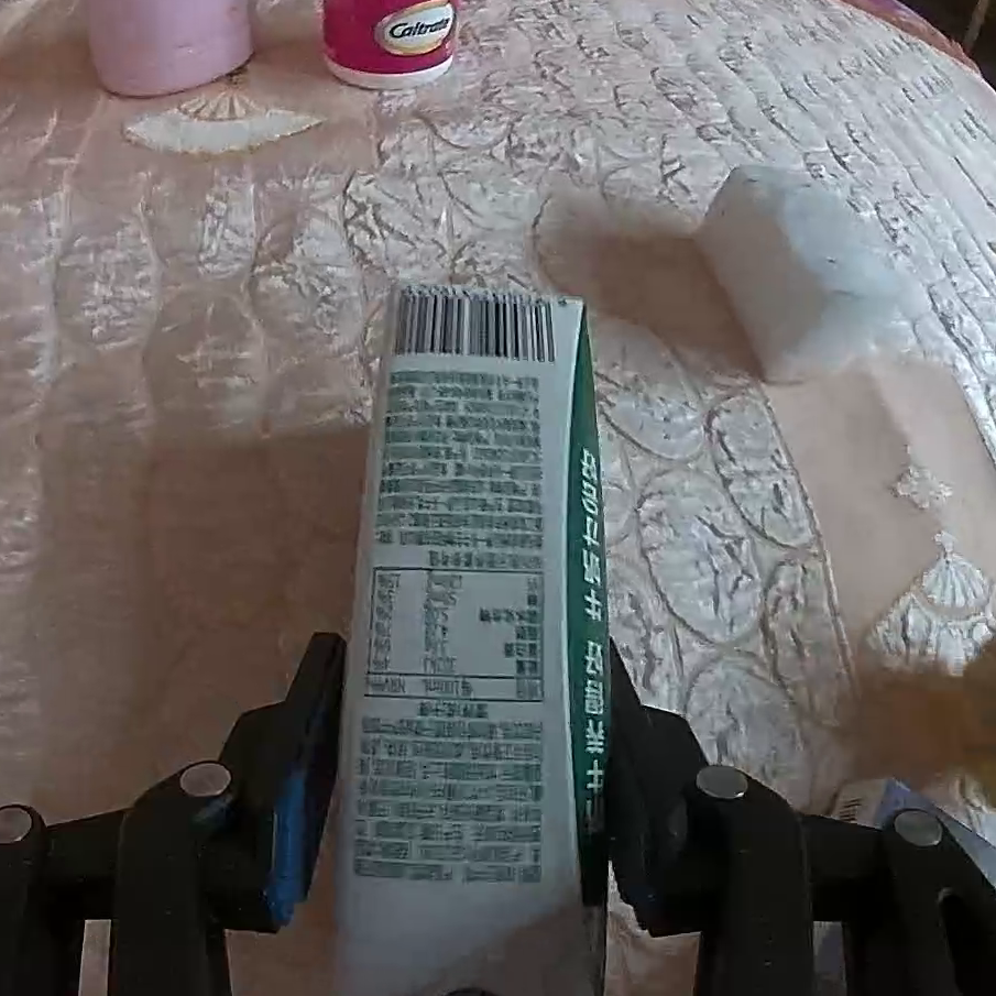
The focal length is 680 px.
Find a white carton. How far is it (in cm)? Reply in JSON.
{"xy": [472, 707], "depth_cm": 8.2}
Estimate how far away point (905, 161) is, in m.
0.261
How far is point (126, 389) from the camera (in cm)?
15.0
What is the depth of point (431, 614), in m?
0.088
